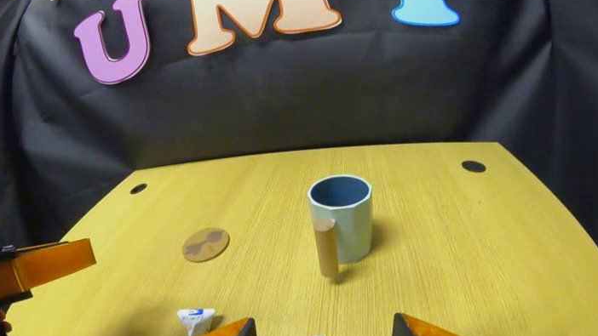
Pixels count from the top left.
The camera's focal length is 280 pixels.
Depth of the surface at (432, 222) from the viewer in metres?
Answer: 0.349 m
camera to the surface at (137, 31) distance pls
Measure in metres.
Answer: 0.556 m
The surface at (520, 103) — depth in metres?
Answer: 0.556 m
